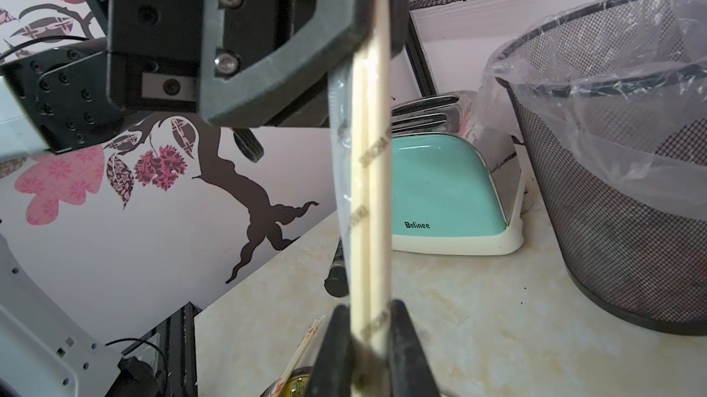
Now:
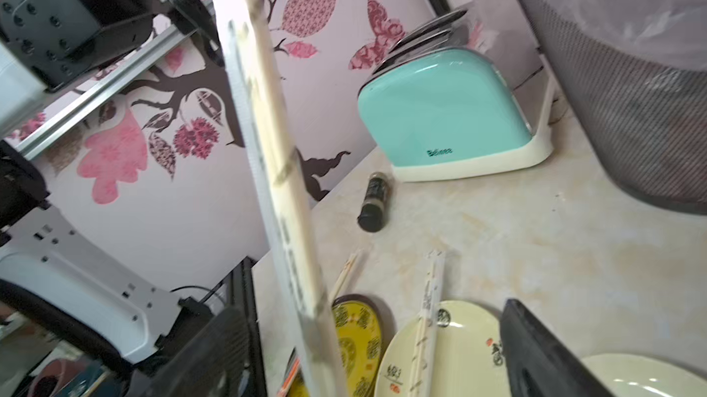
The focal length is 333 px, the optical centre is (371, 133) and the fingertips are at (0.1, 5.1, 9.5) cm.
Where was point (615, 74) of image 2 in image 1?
[595, 197]
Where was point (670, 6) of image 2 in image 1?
[651, 159]
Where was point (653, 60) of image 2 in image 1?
[631, 196]
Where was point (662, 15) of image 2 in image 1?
[644, 165]
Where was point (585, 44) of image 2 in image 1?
[571, 164]
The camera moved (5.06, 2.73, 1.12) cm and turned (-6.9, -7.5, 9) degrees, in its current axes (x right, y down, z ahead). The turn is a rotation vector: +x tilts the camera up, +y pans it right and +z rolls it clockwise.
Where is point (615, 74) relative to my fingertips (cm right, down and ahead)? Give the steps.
Match in image 1: (595, 197)
Lens distortion: small
Corrected for the turn = (595, 197) rotated by (6.9, 7.5, -9) degrees = (667, 118)
Shift in x = 667 − 615 = 52 px
Pixels from centre = 667 − 371 = 296 px
Depth = (focal length × move right − pixels from centre × move ahead) ÷ shift = (333 × 5.06 − 296 × 1.12) ÷ 52 = (1684.98 − 331.52) ÷ 52 = 1353.46 ÷ 52 = 26.0 cm
Right of the camera ≈ 19.1 cm
Down from the camera ≈ -4.3 cm
From the fingertips = (right, down, depth) − fingertips = (19.1, -4.3, 26.0) − (0.1, 5.1, 9.5) = (19.0, -9.4, 16.5) cm
Between the fingers? no
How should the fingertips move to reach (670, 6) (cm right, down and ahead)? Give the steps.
Match in image 1: (651, 159)
Lens distortion: small
Corrected for the turn = (651, 159) rotated by (6.9, 7.5, -9) degrees = (735, 66)
Shift in x = 735 − 670 = 65 px
Pixels from centre = 735 − 371 = 364 px
Depth = (focal length × move right − pixels from centre × move ahead) ÷ shift = (333 × 5.06 − 364 × 1.12) ÷ 65 = (1684.98 − 407.68) ÷ 65 = 1277.3 ÷ 65 = 19.7 cm
Right of the camera ≈ 17.7 cm
Down from the camera ≈ -7.1 cm
From the fingertips = (right, down, depth) − fingertips = (17.7, -7.1, 19.7) − (0.1, 5.1, 9.5) = (17.6, -12.2, 10.2) cm
Between the fingers? no
